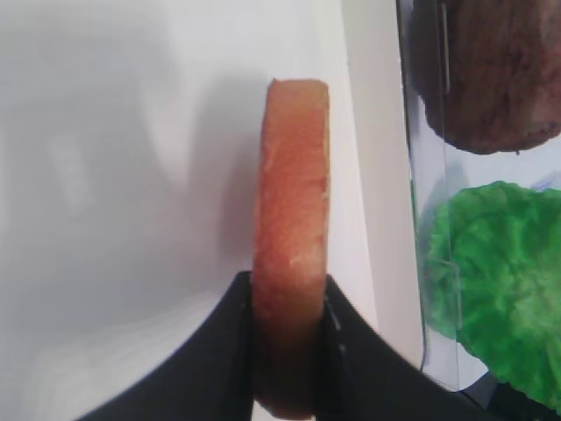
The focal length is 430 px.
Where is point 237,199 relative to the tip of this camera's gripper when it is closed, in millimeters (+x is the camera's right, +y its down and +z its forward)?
(-19, -24, 56)

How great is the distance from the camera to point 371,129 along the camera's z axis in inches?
8.13

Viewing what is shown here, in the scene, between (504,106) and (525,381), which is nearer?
(504,106)

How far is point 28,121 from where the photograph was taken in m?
0.133

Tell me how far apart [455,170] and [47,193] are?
216 mm

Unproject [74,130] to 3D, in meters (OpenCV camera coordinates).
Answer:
(-0.067, -0.020, 0.140)

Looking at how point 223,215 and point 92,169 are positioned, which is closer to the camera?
point 92,169

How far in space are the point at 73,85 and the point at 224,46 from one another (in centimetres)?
5.7

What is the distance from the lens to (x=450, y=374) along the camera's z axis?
25.6cm

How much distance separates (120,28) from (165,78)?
0.069ft

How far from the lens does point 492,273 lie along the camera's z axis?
0.768ft

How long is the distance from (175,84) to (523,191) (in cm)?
17.8

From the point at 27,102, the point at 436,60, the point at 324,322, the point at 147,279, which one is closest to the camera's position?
the point at 324,322

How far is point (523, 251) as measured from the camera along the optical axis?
0.717 feet

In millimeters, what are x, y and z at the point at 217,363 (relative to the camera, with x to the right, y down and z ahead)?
(-11, 30, 74)

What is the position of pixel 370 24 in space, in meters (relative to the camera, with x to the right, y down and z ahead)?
(0.039, -0.074, 0.191)

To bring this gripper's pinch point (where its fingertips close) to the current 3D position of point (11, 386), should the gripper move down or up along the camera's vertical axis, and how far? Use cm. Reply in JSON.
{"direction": "down", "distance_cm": 3.6}

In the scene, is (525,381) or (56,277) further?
(525,381)

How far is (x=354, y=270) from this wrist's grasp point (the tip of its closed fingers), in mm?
112

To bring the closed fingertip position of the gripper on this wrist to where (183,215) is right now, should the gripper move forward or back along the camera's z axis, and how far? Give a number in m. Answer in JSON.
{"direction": "forward", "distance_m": 0.044}

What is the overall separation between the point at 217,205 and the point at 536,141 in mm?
127

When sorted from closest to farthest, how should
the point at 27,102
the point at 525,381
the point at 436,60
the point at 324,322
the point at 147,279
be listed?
1. the point at 324,322
2. the point at 27,102
3. the point at 147,279
4. the point at 436,60
5. the point at 525,381

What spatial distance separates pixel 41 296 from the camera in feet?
0.464

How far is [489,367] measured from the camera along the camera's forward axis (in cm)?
25.5

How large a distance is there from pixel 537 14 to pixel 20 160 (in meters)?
0.178

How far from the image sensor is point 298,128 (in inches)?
3.70

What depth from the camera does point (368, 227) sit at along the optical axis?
0.225 meters
